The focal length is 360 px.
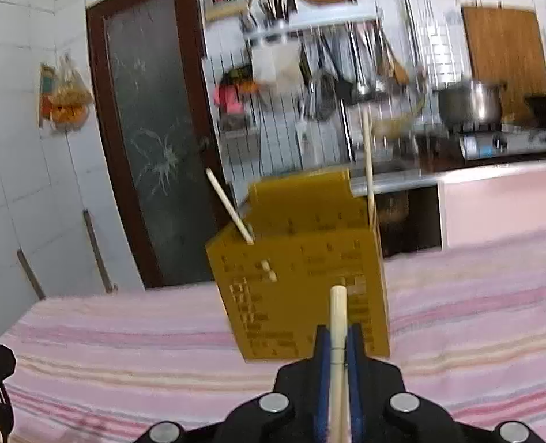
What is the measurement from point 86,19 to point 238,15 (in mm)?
891

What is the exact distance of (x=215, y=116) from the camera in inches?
61.84

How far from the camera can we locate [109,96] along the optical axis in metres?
1.62

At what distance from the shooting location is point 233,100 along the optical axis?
1.50m

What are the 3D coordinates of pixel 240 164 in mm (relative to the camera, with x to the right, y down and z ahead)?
(-152, -261, 1622)

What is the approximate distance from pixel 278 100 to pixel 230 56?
305 mm

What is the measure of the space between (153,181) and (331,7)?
46.38 inches

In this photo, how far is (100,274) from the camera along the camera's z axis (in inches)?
72.41

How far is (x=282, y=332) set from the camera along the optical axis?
0.32 meters

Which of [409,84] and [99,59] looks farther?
[99,59]

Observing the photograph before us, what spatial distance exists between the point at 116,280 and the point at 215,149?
0.97 m

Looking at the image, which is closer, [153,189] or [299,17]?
[299,17]

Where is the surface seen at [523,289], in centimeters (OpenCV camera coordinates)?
(27.1, 7.3, 31.3)

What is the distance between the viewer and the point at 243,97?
4.948 ft

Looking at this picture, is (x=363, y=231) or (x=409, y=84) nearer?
(x=363, y=231)

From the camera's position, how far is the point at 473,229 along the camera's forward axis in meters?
1.04

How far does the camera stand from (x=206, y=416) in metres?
0.27
